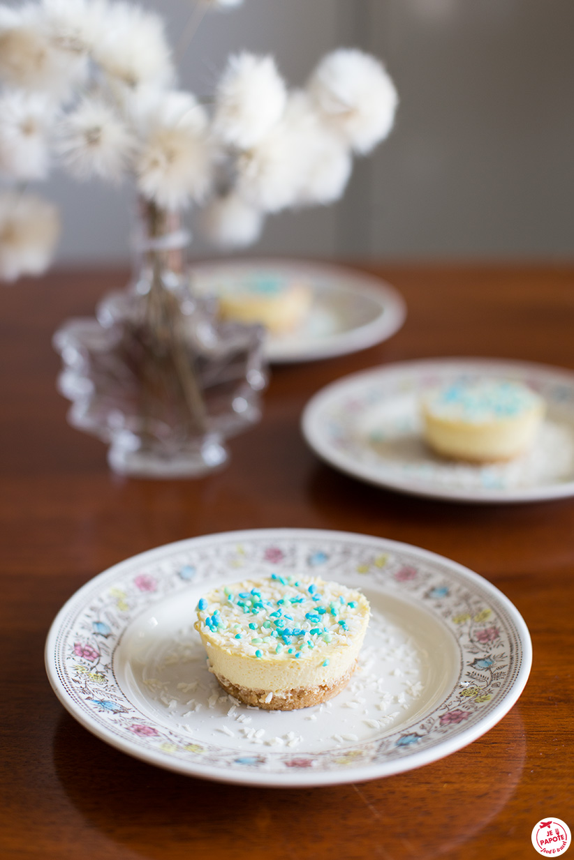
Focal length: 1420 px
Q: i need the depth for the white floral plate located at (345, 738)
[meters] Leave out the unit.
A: 0.500
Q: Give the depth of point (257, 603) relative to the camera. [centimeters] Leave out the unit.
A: 53.8
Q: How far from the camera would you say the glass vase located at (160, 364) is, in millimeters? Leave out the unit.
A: 717
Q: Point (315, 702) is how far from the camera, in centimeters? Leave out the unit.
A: 51.9
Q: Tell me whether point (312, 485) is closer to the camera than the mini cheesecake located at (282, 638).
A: No.
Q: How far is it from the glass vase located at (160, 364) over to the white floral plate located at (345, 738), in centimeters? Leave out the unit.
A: 27.3
